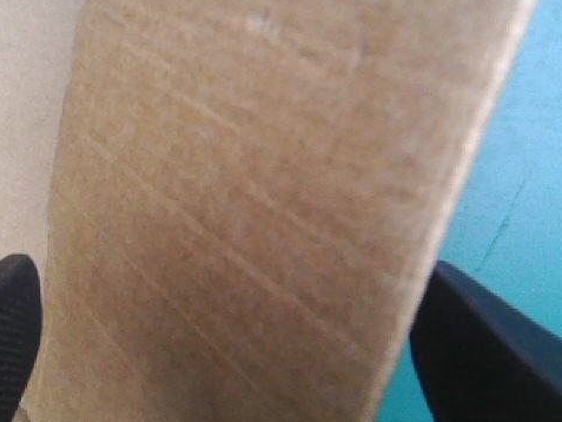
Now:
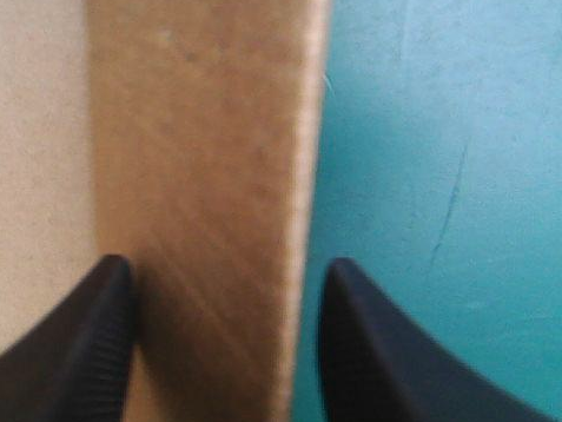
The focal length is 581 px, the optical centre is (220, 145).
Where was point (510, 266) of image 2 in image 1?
[543, 299]
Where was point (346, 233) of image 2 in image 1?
hidden
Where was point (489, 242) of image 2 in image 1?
[528, 273]
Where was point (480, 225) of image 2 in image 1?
[522, 256]
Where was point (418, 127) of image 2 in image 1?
[484, 154]
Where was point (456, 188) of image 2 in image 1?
[507, 217]
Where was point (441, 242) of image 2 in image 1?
[482, 265]
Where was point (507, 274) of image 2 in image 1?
[538, 305]
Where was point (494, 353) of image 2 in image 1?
hidden
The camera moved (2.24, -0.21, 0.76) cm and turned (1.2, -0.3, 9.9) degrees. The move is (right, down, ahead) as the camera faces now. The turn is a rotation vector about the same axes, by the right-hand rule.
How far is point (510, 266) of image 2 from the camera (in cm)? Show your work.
Same point in image 1: (543, 299)
Lens distortion: small
Corrected for the turn = (543, 299) rotated by (-1.2, 0.3, -9.9) degrees = (571, 254)
Shift in x = 571 - 510 = 61 px
Pixels from centre = 571 - 220 = 351 px
Depth = (focal length * move right - pixels from centre * move ahead) / shift = (581 * 2.24 - 351 * 0.76) / 61 = (1301.44 - 266.76) / 61 = 1034.68 / 61 = 17.0 cm
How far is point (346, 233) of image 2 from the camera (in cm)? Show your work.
Same point in image 1: hidden, so can't triangulate
Depth by eye ~ 17.7 cm
